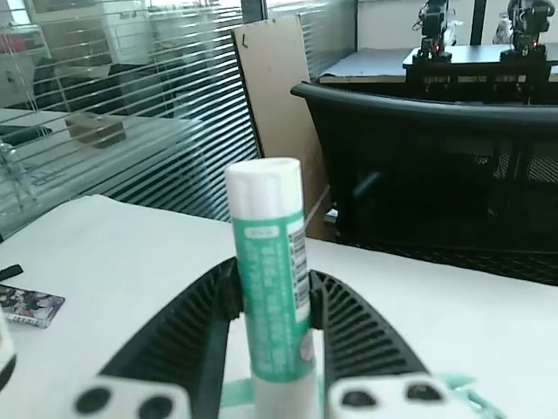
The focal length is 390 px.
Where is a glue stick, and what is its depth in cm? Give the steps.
Position in the image: (264, 187)
Edges: (242, 292), (309, 287)
Size in the image = √((309 - 242)² + (292 - 287)²) = 67 px
True size ≈ 2.1 cm
Distance from the camera = focal length × true size / size in the image = 390 × 2.1 / 67 = 12.2 cm
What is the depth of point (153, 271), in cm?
54.2
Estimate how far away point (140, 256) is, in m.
0.576
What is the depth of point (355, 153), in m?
0.580
